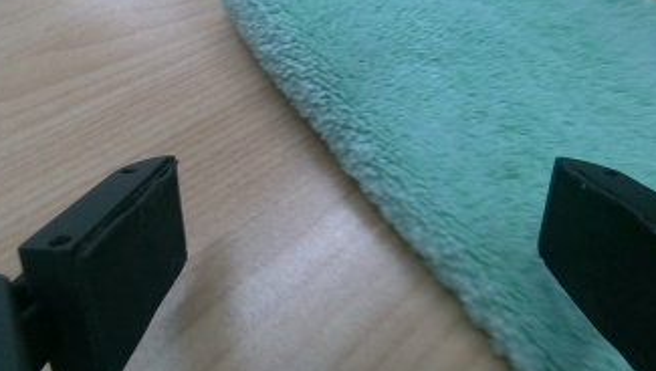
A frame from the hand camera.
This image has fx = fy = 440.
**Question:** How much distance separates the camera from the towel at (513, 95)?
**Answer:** About 12.8cm.

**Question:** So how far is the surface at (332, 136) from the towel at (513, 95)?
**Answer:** Best guess: 5.6cm.

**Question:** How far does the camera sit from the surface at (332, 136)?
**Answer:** Depth: 12.2cm.

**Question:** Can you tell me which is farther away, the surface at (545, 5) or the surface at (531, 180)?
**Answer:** The surface at (545, 5) lies farther out.

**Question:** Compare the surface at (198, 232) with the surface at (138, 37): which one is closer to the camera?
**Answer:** The nearer one is the surface at (198, 232).

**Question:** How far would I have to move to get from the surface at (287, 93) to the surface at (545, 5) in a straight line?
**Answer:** It comes to 9.9cm.

